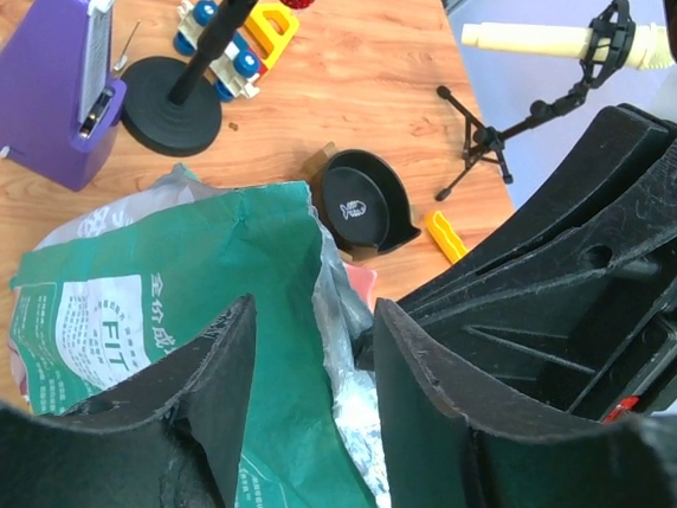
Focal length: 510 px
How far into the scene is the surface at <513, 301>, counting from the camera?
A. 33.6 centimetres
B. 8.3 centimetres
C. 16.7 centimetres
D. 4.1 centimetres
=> C.
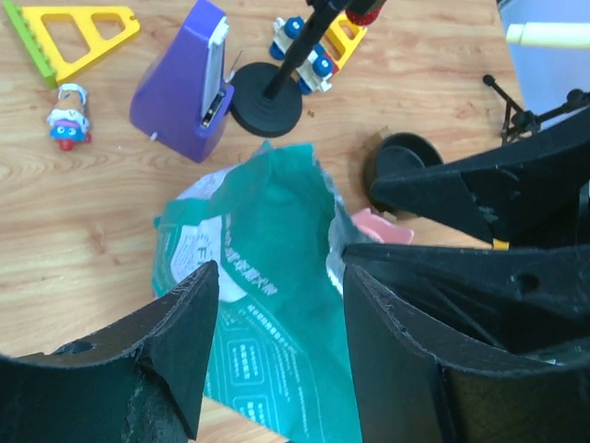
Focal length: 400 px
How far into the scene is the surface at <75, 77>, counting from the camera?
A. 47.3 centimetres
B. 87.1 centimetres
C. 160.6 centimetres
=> A.
